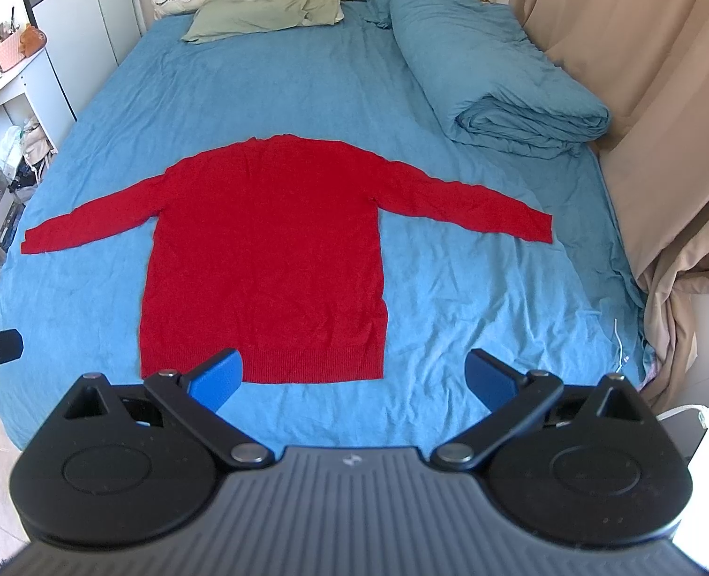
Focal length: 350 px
- What is the distance between the camera and the surface at (170,246) (cm)?
= 63.6
- What is the distance between the camera and the surface at (196,50) (cm)?
= 104.7
- What is the distance between the camera and the surface at (525,33) (cm)?
= 97.5
- What is the distance between the camera and the surface at (325,239) (cm)?
= 66.9
- What is the distance between the camera and the surface at (107,172) (cm)?
= 72.8
